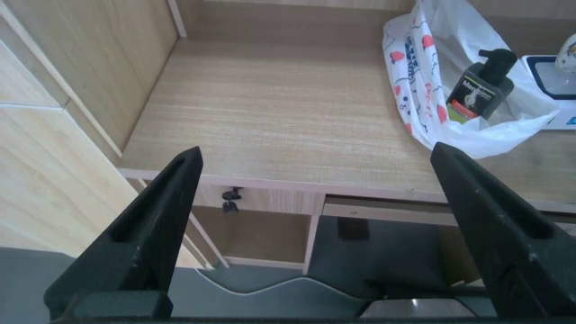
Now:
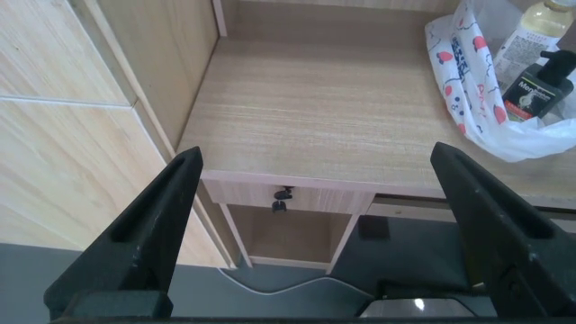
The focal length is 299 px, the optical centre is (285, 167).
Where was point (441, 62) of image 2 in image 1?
[393, 62]
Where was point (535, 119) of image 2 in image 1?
[478, 118]
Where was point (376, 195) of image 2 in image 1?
[327, 196]
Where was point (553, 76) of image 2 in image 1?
[492, 75]
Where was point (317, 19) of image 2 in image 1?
[279, 19]
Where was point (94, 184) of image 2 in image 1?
[48, 186]
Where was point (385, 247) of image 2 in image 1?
[363, 247]
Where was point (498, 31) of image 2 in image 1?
[452, 30]
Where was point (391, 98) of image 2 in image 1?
[344, 98]
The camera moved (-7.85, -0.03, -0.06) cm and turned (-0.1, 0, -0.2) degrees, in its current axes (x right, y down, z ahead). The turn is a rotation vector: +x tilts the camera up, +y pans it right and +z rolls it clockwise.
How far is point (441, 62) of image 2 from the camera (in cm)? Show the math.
Same point in image 1: (393, 62)
Lens distortion: small
Without the rotation = (393, 62) rotated by (0.1, 0, 0.2) degrees = (393, 62)
Parallax in x = 393 - 441 = -48 px
Pixels from centre = 393 - 285 = 108 px
Depth = (focal length * move right - pixels from centre * move ahead) / parallax = (299 * (-7.85) - 108 * (-0.06)) / (-48) = (-2347.15 - (-6.48)) / (-48) = -2340.67 / (-48) = 48.8 cm
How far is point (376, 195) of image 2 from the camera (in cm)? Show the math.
Same point in image 1: (327, 196)
Lens distortion: small
Without the rotation = (327, 196) rotated by (0.1, 0, 0.2) degrees = (327, 196)
Parallax in x = 327 - 376 = -49 px
Pixels from centre = 327 - 285 = 42 px
Depth = (focal length * move right - pixels from centre * move ahead) / parallax = (299 * (-7.85) - 42 * (-0.06)) / (-49) = (-2347.15 - (-2.52)) / (-49) = -2344.63 / (-49) = 47.8 cm
